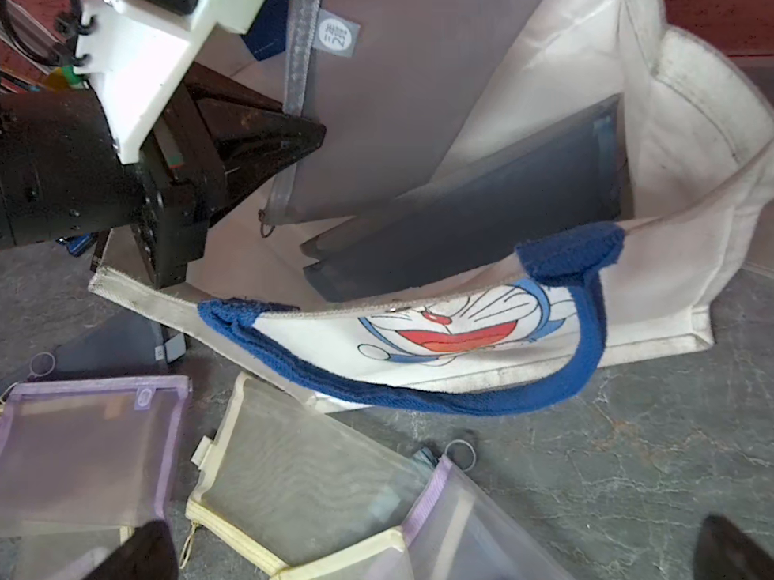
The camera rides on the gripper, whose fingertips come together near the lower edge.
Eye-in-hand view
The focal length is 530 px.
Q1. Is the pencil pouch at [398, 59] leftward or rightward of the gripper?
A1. left

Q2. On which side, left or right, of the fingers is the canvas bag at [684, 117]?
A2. right

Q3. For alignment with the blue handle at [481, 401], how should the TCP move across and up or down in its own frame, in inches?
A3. 1.4 in to the right and 5.8 in down

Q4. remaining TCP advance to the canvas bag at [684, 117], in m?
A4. 0.176 m

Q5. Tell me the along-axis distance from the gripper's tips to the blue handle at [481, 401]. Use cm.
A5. 20.6 cm

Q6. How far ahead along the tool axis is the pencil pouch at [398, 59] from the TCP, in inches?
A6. 8.7 in

